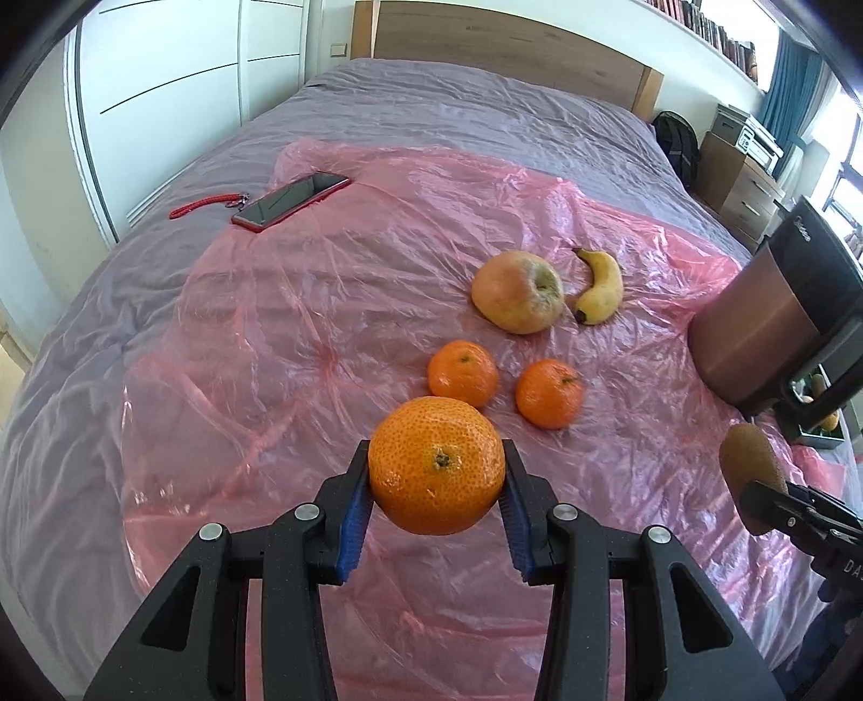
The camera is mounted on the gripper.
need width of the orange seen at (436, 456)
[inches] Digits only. 1.6
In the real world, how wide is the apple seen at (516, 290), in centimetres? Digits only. 7.0
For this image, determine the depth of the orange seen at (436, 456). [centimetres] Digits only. 8.6
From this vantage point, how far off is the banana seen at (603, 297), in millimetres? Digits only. 269
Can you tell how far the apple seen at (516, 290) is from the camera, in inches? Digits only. 9.2
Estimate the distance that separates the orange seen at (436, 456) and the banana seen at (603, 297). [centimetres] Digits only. 25.4
